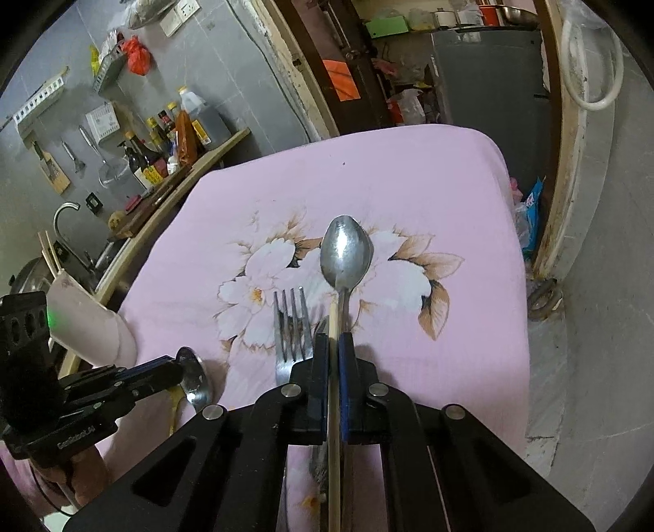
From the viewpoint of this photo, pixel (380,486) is 3.2 inches away.
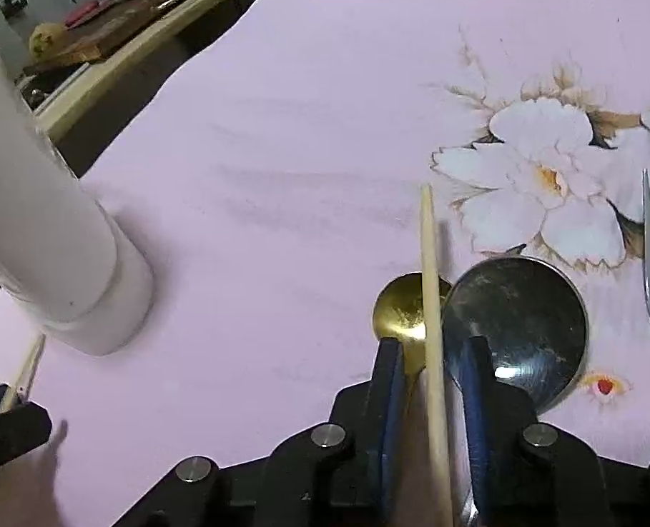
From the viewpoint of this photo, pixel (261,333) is 6.3 inches away.
